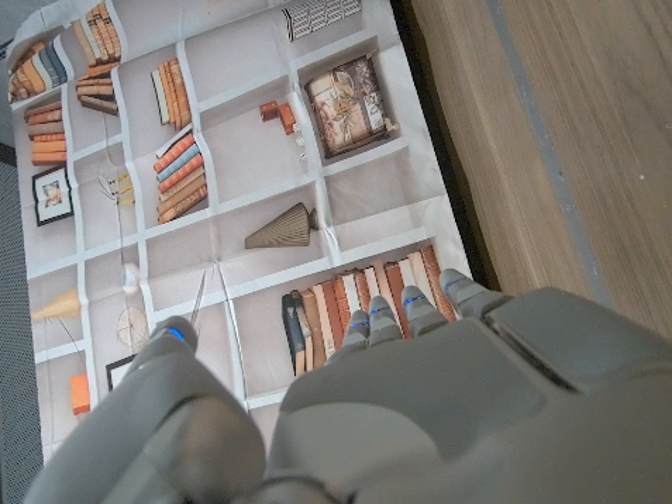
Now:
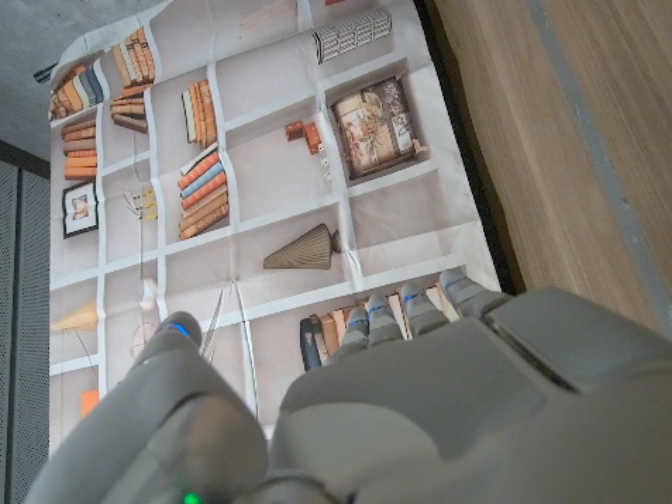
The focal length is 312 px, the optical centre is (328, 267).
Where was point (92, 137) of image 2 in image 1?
[58, 120]
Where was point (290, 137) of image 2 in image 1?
[265, 117]
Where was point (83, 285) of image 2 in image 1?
[63, 272]
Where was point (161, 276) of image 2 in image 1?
[142, 260]
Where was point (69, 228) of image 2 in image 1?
[43, 216]
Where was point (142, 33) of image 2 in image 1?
[105, 7]
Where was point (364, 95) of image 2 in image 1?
[336, 74]
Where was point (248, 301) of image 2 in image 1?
[231, 281]
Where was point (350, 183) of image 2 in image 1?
[325, 162]
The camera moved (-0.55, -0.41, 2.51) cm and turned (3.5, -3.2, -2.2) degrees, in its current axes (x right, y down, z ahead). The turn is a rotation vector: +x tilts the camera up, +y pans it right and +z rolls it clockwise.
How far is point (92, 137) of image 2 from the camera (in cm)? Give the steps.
Same point in image 1: (58, 120)
Lens distortion: small, but non-square pixels can throw off triangulation
Estimated depth ~ 69.1 cm
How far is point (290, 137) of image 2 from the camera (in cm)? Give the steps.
Same point in image 1: (265, 117)
Lens distortion: small, but non-square pixels can throw off triangulation
Estimated depth ~ 54.9 cm
